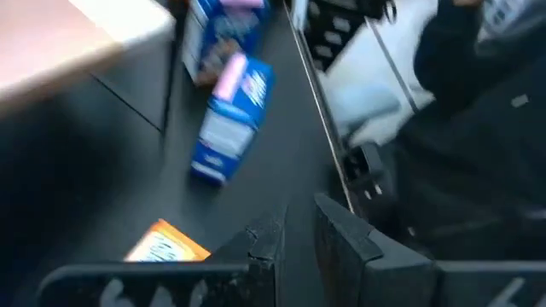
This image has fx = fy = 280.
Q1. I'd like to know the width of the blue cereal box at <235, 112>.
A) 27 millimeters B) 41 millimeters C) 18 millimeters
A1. B

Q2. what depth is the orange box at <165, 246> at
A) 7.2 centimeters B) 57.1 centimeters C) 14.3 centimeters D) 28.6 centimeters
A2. C

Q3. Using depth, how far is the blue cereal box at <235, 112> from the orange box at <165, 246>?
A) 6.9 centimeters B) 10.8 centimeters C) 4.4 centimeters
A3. B

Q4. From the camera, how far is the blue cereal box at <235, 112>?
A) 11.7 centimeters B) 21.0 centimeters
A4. B

